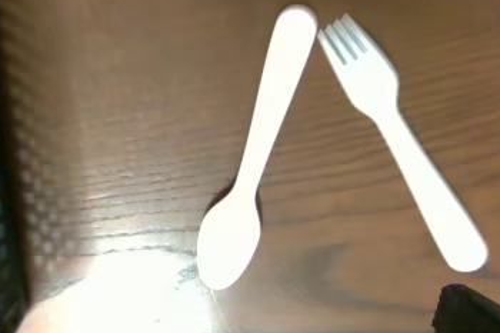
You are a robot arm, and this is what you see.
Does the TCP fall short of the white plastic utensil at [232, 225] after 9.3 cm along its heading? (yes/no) Yes.
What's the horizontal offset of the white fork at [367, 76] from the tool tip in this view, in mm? Right: 85 mm.
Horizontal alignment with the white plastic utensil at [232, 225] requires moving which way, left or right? Right.
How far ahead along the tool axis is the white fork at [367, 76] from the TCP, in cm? 17.9 cm.
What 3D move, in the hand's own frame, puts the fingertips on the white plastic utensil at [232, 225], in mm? Right: 10 mm, down: 83 mm and forward: 154 mm.
